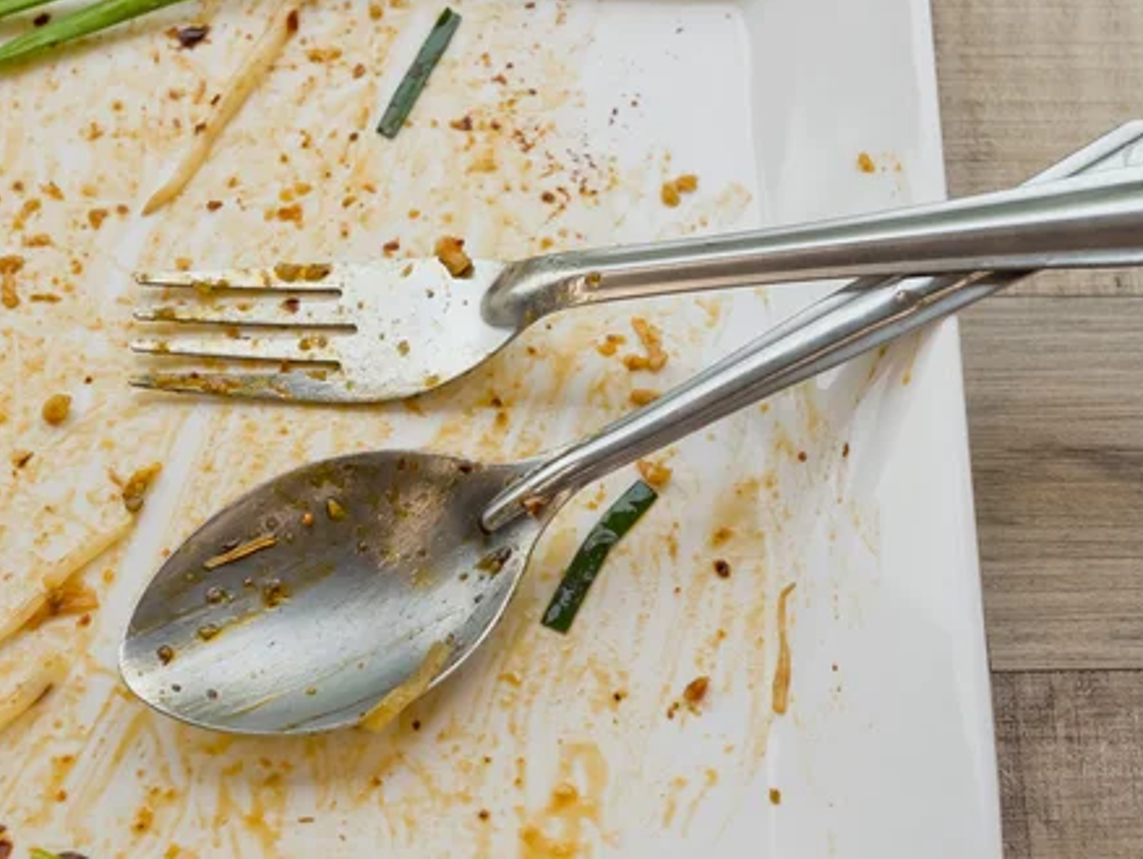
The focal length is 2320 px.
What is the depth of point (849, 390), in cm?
35.7
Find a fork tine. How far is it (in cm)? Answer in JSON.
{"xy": [257, 387], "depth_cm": 36.2}
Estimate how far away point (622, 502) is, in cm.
35.7
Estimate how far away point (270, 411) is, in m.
0.36
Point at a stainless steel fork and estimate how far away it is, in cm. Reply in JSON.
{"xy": [507, 298], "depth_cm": 36.2}
